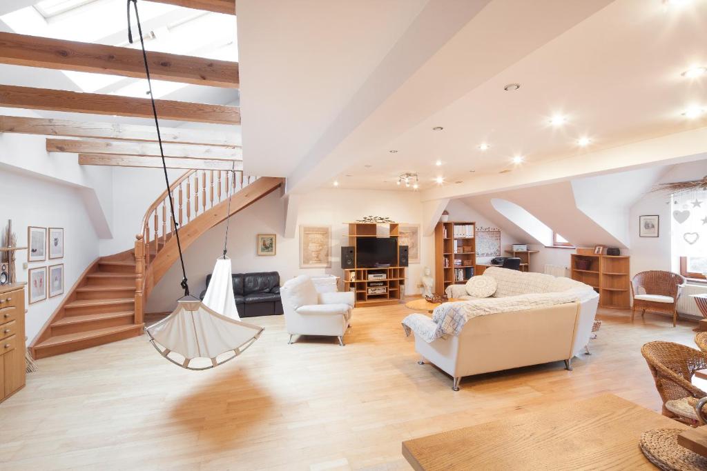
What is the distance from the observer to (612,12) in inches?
58.1

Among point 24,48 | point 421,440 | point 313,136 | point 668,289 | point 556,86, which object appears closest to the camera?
point 421,440

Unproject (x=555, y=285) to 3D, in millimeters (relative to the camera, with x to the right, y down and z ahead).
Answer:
(2711, 667, 4430)

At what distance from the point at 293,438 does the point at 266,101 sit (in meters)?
2.40

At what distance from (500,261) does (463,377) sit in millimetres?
5385

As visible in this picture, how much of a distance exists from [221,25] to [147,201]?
3362 mm

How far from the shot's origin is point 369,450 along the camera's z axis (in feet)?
7.46

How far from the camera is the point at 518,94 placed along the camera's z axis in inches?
94.5

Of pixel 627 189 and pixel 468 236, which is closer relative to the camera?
pixel 627 189

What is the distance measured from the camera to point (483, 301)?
10.4 ft

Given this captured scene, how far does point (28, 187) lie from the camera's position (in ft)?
13.1

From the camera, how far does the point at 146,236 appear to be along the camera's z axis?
5156 millimetres

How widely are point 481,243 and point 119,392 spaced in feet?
25.8

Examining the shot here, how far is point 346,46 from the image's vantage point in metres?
1.59

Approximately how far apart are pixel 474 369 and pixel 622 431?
233cm

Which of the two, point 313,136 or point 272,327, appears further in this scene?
point 272,327

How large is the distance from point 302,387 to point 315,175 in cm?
222

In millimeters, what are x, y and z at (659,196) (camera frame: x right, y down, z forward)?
(5482, -694, 5922)

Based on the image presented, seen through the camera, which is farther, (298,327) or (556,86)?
(298,327)

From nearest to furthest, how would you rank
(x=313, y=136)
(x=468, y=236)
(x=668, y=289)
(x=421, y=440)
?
(x=421, y=440), (x=313, y=136), (x=668, y=289), (x=468, y=236)

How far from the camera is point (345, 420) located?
2.64m

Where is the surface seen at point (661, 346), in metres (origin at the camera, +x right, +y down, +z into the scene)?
(2.11, 0.76, 2.26)

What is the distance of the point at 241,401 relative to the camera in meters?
2.95
